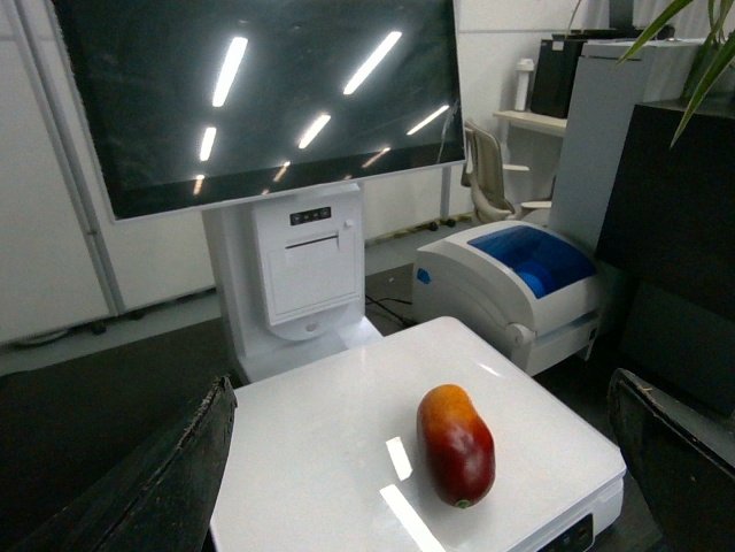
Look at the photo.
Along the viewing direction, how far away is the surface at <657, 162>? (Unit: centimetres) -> ~51.5 centimetres
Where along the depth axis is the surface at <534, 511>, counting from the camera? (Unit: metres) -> ~0.384 metres
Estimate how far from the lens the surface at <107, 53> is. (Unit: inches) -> ~13.4 inches
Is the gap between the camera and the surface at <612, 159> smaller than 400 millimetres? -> no
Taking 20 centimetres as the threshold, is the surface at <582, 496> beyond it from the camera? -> yes
